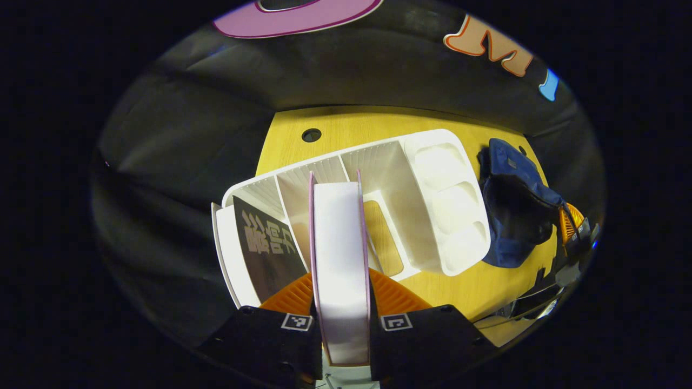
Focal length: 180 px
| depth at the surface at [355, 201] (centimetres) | 13 |
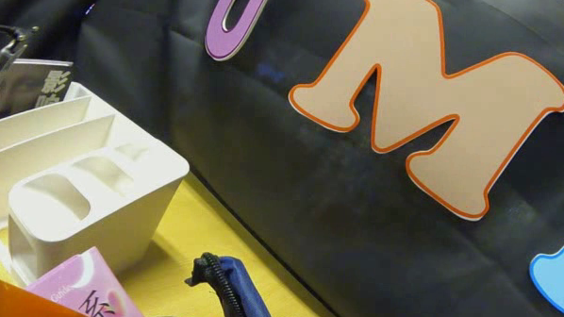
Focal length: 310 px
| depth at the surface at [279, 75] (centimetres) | 53 |
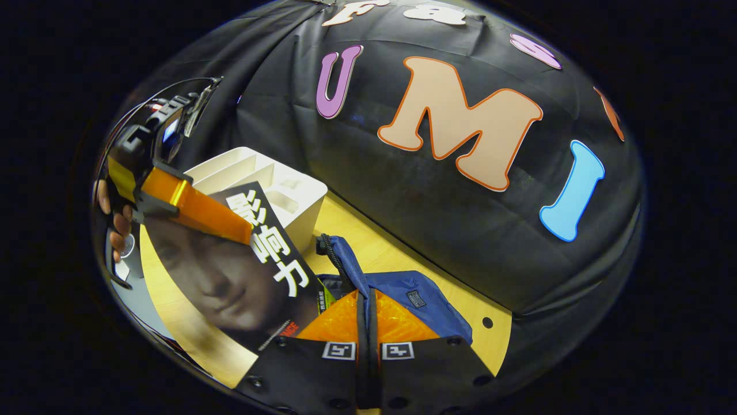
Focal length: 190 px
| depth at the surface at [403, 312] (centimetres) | 10 |
